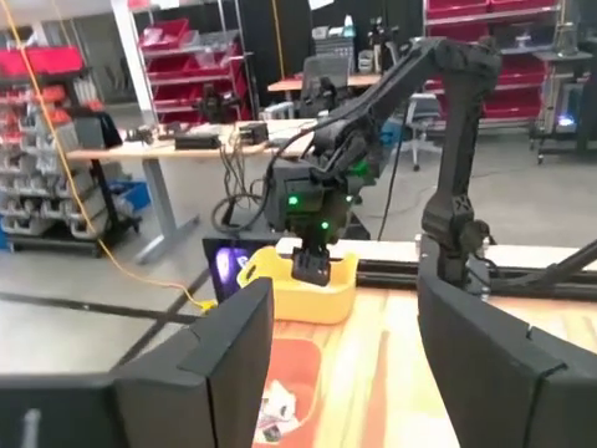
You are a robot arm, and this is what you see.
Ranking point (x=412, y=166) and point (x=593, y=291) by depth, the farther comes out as point (x=412, y=166).
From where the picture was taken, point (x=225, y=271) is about 5 feet away.
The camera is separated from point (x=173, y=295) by 8 feet.
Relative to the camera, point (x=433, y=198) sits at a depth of 2 feet.
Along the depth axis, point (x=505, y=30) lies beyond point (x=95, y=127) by 4 feet.
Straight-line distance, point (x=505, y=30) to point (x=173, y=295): 12 feet.
